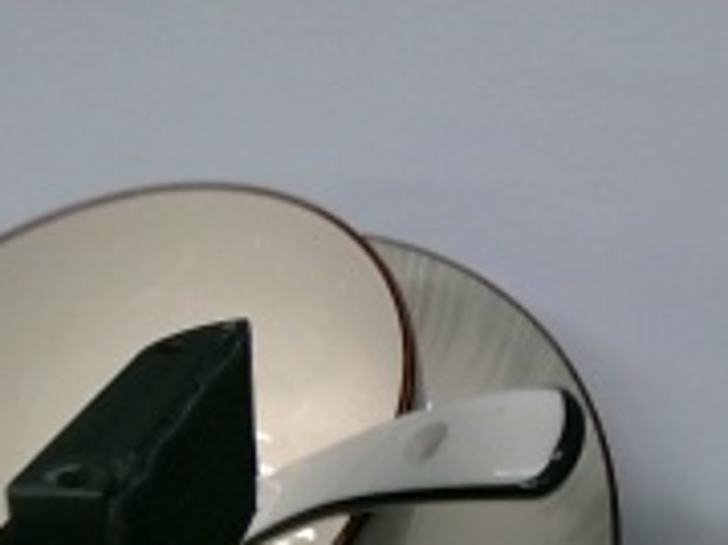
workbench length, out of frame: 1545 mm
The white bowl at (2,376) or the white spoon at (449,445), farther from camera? white bowl
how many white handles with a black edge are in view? There is one white handle with a black edge.
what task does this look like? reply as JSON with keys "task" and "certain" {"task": "possibly picking up or placing a spoon-like utensil at a bowl", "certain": false}
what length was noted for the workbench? 1545 mm
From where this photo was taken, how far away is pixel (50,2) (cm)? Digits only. 46.3
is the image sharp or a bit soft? It's a bit soft and low-res, though the main outlines are still clear.
